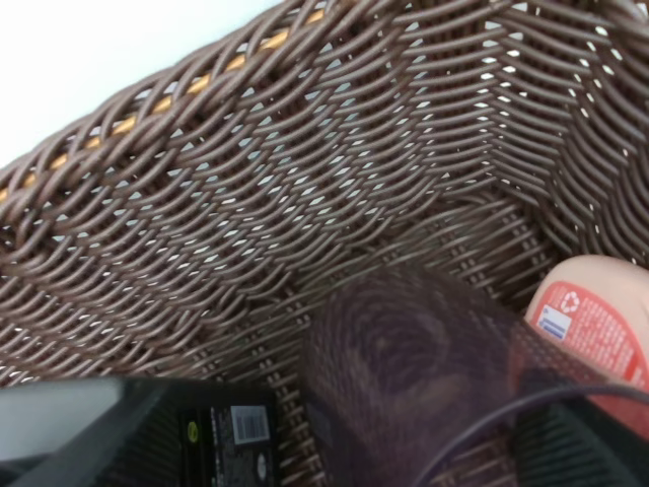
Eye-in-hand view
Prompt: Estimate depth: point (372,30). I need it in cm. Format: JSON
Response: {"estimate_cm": 18.6}

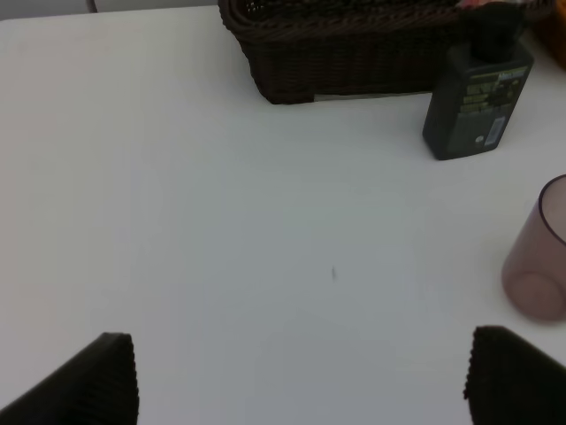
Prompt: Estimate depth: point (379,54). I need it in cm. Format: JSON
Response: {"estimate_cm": 51.0}

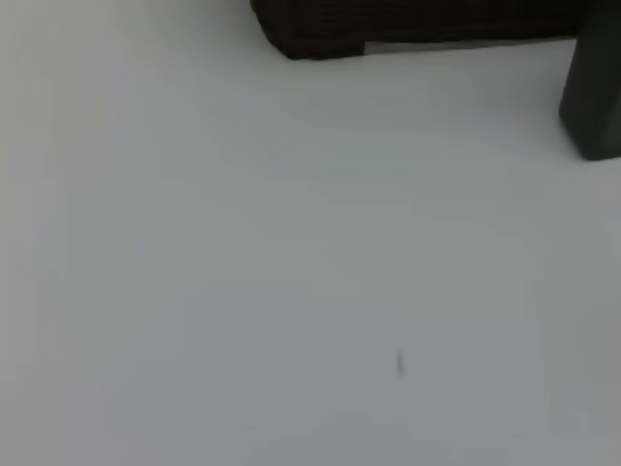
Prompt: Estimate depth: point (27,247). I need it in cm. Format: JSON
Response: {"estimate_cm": 47.7}

